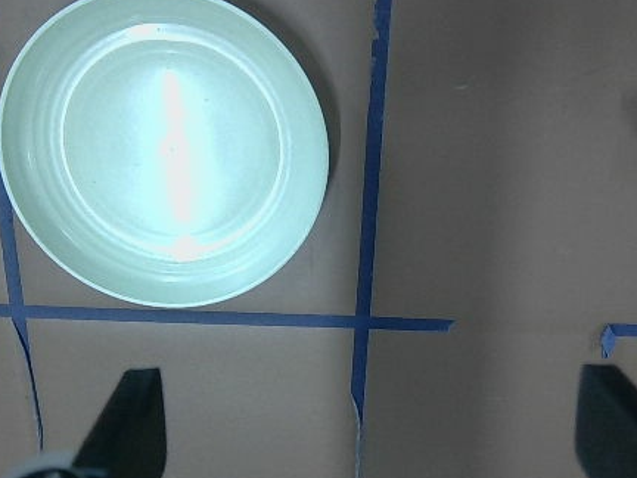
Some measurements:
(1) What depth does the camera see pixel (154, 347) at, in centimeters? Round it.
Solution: 49 centimeters
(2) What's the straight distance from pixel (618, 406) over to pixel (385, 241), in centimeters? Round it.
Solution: 33 centimeters
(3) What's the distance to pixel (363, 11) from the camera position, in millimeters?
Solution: 401 millimeters
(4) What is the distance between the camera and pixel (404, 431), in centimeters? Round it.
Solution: 51 centimeters
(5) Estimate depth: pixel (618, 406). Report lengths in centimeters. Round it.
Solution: 13 centimeters
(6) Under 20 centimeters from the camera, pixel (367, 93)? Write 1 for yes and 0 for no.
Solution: 0
